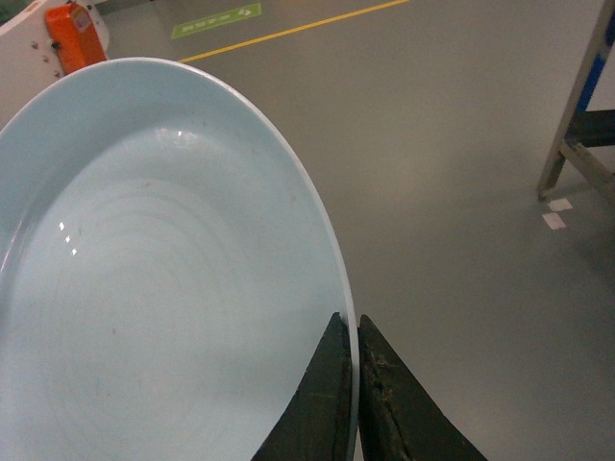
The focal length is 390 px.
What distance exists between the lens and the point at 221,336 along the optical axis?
0.121 meters

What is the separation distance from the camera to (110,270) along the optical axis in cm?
14.3

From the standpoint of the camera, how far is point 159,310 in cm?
13.4

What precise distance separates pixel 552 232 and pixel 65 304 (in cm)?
143.8

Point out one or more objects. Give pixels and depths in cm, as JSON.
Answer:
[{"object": "blue tray", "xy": [162, 287], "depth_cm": 13.5}]

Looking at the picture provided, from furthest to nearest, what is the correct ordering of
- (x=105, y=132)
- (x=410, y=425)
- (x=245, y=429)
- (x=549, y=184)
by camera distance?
(x=549, y=184), (x=105, y=132), (x=245, y=429), (x=410, y=425)

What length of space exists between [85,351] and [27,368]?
29 millimetres

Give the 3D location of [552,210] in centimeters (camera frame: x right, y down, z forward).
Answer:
(83.2, -10.0, 133.3)

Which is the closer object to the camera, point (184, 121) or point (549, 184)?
point (184, 121)

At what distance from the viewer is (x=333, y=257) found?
0.092 m

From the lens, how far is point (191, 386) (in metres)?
0.124

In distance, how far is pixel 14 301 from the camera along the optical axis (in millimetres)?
156

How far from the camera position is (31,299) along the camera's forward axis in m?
0.155

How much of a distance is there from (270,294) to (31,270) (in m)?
0.112

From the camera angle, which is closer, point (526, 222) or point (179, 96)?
point (179, 96)

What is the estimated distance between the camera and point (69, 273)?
0.151 metres

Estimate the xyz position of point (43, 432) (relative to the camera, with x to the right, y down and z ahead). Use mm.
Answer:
(-98, 71, 140)
